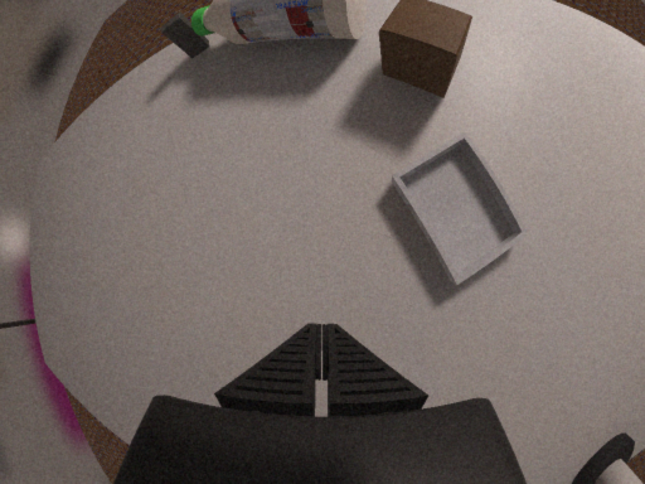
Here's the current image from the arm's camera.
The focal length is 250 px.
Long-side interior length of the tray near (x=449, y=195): 6 centimetres
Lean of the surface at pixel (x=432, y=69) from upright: 0 degrees
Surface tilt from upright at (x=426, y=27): 90 degrees
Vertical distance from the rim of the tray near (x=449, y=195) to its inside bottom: 1 centimetre
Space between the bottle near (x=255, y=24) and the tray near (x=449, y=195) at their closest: 10 centimetres
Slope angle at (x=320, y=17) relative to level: 76 degrees
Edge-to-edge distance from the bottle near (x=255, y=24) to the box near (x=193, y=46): 1 centimetre
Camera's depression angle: 76 degrees
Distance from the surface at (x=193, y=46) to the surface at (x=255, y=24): 10 centimetres
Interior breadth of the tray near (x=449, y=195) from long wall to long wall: 5 centimetres
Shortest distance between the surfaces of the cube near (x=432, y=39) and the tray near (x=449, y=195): 3 centimetres
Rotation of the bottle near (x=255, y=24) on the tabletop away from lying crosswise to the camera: 15 degrees
